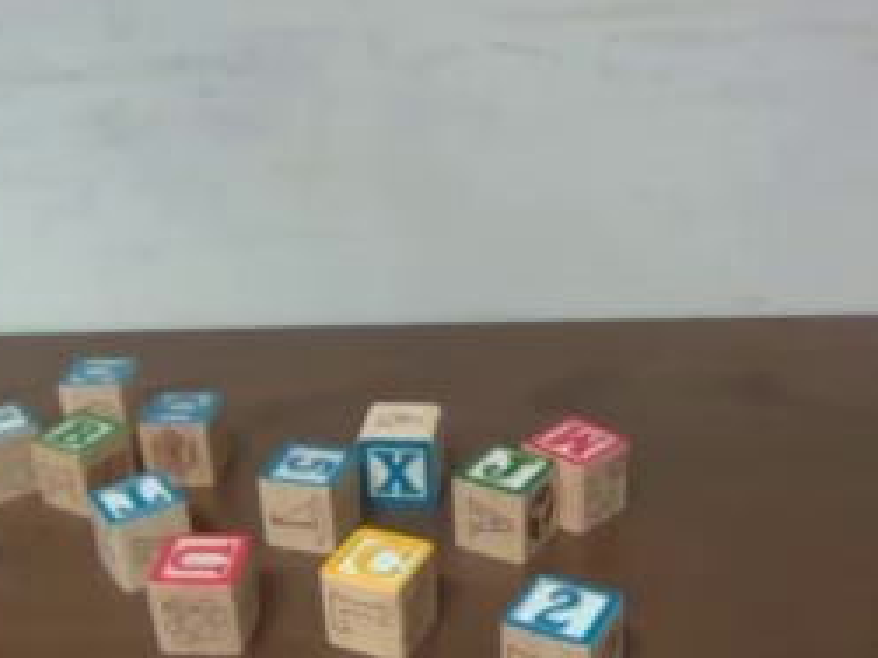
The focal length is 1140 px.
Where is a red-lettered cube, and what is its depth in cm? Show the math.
Position in the image: (204, 561)
Edge pixels: (202, 537), (202, 652)
Apparent size = 652 - 537 = 115 px
Real size: about 3.9 cm
Depth = focal length * real size / apparent size = 1140 * 3.9 / 115 = 38.7 cm
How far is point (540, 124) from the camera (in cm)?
56.3
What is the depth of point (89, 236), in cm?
61.9
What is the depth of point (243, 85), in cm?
56.9
